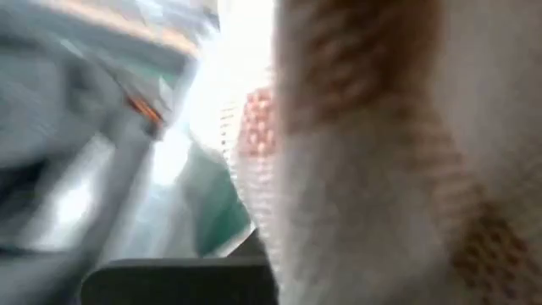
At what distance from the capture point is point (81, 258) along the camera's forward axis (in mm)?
120

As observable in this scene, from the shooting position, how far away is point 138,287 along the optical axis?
3.6 centimetres

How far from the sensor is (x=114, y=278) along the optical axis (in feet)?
0.116

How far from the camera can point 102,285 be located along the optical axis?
0.117 feet

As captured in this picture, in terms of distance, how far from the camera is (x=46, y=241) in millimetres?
117

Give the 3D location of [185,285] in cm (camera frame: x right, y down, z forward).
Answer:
(-1.2, 1.7, 3.6)

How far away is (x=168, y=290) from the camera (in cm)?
3.6

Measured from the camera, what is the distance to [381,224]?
51 mm

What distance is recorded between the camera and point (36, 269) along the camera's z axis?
0.113m

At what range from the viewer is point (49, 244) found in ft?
0.384

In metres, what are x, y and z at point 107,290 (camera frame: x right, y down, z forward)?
(-0.022, 0.018, 0.036)
